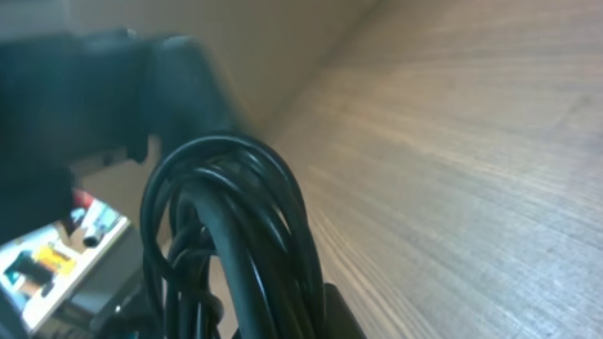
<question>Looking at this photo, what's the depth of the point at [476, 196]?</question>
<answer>It's about 35.1cm away.</answer>
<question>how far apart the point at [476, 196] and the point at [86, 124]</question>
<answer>Approximately 30.3cm.</answer>
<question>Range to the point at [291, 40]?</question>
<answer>86.3cm or so.</answer>
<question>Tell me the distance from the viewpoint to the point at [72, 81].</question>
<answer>14.2cm from the camera.</answer>
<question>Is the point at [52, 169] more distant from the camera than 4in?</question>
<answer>yes</answer>
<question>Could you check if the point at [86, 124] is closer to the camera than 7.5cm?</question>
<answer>no</answer>
